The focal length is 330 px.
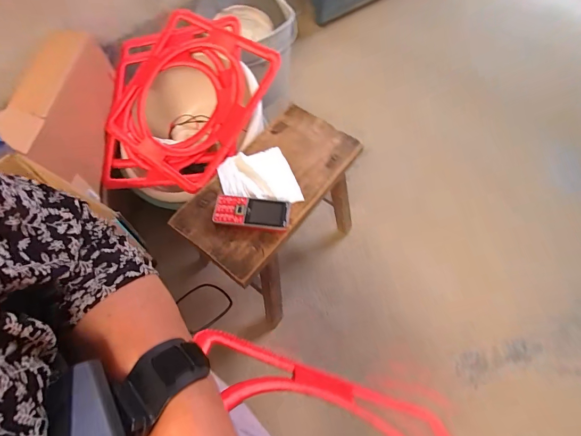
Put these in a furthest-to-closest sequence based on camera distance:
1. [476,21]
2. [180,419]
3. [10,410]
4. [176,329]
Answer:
[476,21] → [176,329] → [180,419] → [10,410]

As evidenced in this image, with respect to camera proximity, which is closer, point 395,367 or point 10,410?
point 10,410

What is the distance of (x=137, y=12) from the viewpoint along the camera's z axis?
0.866 meters

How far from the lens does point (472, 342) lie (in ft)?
2.557

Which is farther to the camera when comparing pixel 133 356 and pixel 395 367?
pixel 395 367

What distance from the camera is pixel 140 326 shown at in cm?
23.2

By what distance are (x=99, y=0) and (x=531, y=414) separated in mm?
1322

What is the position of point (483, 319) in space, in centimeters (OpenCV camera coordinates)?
(47.0, 24.6, 81.0)

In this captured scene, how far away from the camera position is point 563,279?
34.47 inches

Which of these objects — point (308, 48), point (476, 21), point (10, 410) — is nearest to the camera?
point (10, 410)

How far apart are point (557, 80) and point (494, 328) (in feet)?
3.599

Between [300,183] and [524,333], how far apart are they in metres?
0.653

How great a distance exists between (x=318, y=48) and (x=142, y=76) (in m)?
0.788

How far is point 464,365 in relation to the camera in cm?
75.1

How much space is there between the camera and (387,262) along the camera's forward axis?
35.59 inches

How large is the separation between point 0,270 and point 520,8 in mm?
1968

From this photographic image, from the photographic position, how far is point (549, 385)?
28.46 inches

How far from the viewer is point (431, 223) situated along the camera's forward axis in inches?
36.96

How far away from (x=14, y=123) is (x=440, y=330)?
98.2cm

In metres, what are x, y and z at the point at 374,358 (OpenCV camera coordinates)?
(0.196, 0.328, 0.780)

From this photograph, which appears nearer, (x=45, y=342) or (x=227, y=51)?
(x=45, y=342)

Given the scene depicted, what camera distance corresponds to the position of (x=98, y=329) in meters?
0.225

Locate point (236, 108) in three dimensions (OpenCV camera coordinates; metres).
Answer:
(-0.113, -0.230, 0.699)
